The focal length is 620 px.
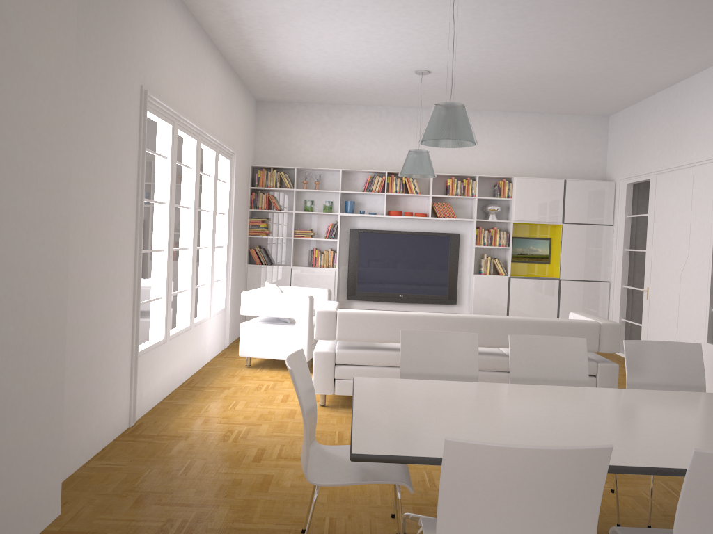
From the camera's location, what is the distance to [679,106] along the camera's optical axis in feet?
24.0

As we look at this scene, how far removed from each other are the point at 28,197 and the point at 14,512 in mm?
1391

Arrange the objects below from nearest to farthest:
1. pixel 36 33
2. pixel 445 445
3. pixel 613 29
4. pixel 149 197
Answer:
pixel 445 445 < pixel 36 33 < pixel 149 197 < pixel 613 29

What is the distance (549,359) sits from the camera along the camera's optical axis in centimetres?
376

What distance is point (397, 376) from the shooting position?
529 centimetres

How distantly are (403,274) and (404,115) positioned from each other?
244 cm

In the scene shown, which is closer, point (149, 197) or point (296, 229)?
point (149, 197)

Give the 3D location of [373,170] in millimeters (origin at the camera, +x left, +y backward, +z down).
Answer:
(-250, -9055, -1225)

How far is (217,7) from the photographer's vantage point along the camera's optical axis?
5.56 metres

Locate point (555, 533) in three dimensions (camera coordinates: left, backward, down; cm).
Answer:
(-58, -180, 82)

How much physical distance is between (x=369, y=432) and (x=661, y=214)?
653cm

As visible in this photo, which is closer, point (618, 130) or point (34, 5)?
point (34, 5)

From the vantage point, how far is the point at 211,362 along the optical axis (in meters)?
6.97

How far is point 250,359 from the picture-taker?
680 cm

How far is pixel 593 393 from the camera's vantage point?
10.6ft

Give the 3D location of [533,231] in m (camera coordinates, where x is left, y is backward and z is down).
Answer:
(-2.67, -9.35, -0.35)

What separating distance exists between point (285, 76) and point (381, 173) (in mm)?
2211

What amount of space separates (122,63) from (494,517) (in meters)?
3.70

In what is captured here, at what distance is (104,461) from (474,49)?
5.12m

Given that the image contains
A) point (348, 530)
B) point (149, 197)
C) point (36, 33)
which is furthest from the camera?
point (149, 197)

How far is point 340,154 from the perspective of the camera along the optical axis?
942cm

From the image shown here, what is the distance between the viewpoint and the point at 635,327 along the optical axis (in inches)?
351

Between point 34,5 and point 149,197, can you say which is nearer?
point 34,5
